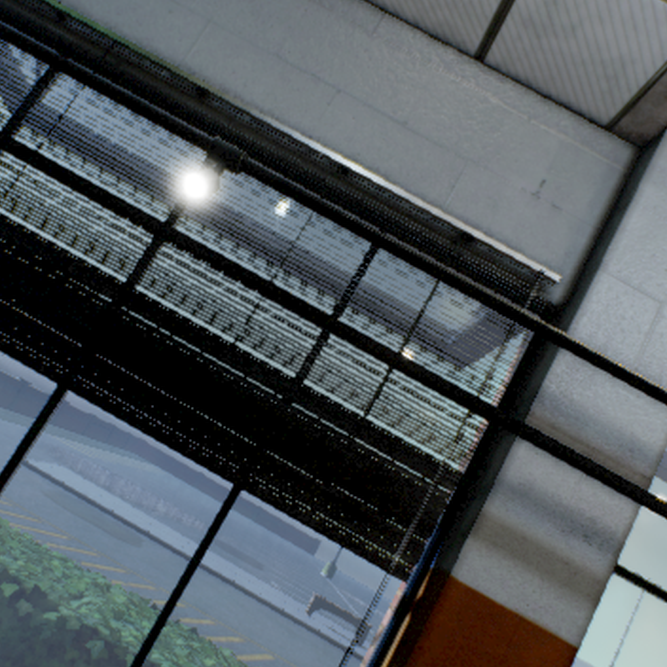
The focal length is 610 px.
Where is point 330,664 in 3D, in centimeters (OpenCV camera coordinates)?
(-8, 685, 1191)

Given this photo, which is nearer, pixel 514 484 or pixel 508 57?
pixel 514 484

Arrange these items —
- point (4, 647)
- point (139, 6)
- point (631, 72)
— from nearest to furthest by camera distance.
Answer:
1. point (4, 647)
2. point (631, 72)
3. point (139, 6)

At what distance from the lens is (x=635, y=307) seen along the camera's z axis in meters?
3.34

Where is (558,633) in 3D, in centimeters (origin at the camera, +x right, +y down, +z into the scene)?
(106, 144, 284)

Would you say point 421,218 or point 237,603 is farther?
point 237,603

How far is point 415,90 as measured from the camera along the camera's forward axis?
12.5 feet

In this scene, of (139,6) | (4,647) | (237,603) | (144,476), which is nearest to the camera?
(4,647)

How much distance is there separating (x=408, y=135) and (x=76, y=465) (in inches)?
809

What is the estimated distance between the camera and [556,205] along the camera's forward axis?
3.73 m

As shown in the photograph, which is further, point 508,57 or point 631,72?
point 508,57

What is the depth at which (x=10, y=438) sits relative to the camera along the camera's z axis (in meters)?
18.0

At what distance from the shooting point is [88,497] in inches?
571

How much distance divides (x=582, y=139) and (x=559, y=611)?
106 inches

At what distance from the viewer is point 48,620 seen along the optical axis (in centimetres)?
294

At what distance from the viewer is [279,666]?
9.49 meters

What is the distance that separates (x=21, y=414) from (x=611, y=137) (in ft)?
99.8

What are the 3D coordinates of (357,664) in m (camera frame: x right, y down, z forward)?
(0.53, 7.79, 13.58)

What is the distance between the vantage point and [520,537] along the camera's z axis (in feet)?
9.64

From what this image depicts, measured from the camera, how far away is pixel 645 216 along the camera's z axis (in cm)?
349

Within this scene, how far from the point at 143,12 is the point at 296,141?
127 cm

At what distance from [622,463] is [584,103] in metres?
2.11

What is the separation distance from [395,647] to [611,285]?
2199mm
